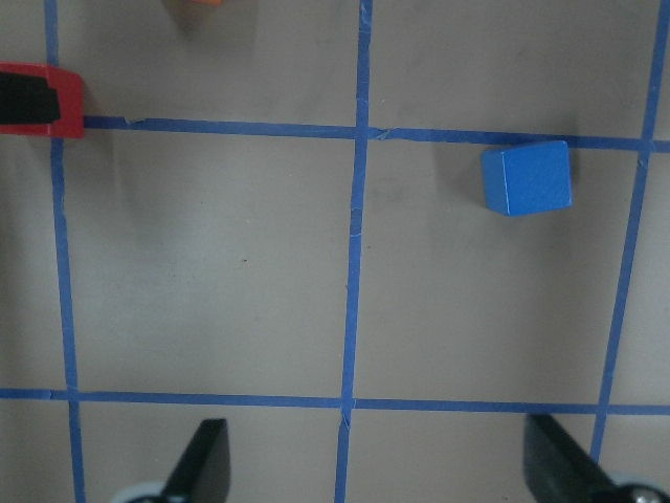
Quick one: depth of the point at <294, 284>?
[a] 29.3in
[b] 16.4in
b
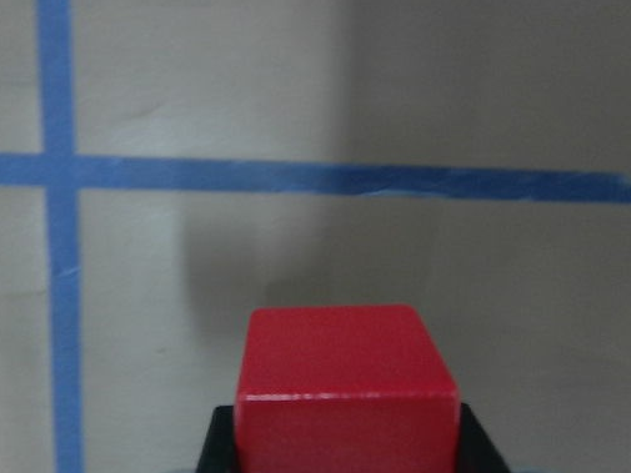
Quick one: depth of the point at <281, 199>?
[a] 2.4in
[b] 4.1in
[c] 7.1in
c
